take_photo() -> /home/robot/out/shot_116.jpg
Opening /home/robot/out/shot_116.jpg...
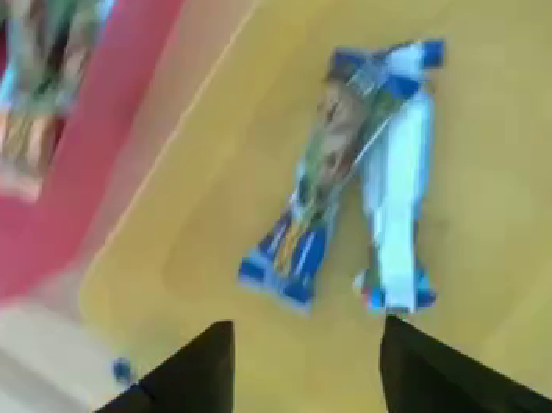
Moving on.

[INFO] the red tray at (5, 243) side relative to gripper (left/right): left
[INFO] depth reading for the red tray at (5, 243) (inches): 12
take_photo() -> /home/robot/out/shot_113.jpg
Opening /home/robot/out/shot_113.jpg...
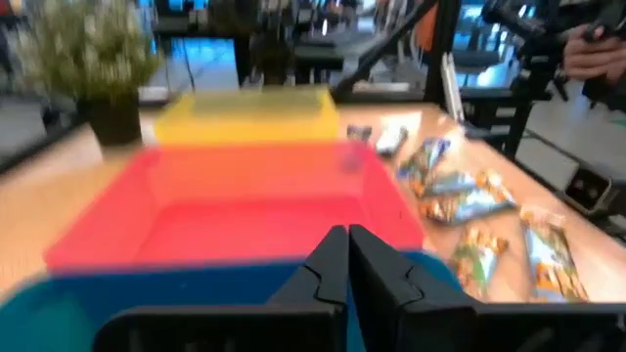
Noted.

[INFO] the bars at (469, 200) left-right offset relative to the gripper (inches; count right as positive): +6
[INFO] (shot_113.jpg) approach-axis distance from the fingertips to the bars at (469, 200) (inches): 9
